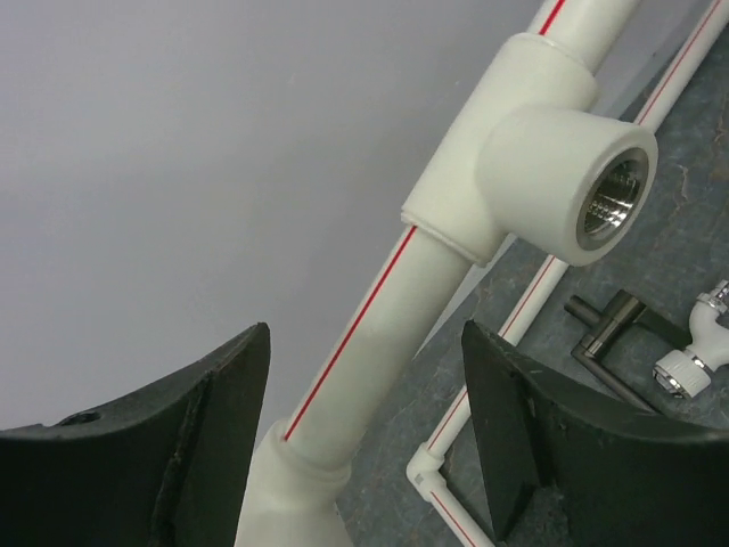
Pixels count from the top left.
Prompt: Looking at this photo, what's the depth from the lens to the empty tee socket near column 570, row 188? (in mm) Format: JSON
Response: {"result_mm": 107}

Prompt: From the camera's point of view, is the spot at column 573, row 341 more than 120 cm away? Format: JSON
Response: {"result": false}

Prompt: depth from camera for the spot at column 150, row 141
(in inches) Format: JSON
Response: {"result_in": 14.6}

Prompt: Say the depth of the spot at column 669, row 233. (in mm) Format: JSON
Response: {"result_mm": 451}

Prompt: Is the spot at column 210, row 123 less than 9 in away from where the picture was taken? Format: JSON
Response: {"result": false}

